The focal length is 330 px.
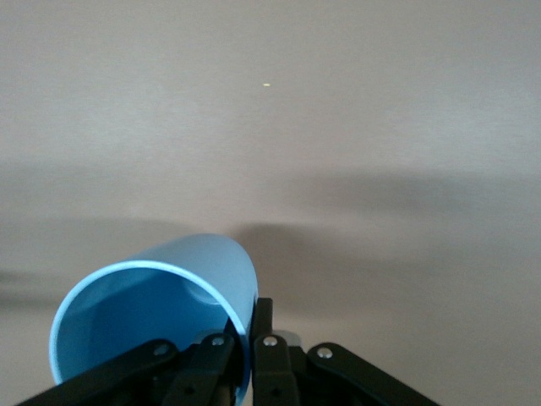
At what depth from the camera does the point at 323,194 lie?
264 millimetres

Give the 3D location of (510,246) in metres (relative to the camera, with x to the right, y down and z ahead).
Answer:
(0.195, 0.033, 0.266)

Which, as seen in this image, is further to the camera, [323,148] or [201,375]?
[323,148]

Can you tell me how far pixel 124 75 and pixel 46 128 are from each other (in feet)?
0.256

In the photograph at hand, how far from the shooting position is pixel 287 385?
8.9cm

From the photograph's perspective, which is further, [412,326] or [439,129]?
[412,326]

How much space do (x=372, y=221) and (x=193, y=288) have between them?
0.486ft

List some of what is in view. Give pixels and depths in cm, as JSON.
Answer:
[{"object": "cup", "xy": [160, 309], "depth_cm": 18.5}]

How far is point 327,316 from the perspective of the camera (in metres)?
0.278

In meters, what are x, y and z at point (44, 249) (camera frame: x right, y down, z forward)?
(-0.194, 0.037, 0.275)

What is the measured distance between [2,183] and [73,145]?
0.070 m

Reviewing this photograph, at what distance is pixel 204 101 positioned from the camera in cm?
25.5

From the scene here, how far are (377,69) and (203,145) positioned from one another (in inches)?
5.79

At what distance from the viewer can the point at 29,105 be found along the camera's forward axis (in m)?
0.259

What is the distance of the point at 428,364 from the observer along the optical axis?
28.2cm

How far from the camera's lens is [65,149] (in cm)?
26.3

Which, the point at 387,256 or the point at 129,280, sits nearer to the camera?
the point at 129,280

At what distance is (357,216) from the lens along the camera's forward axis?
0.871ft
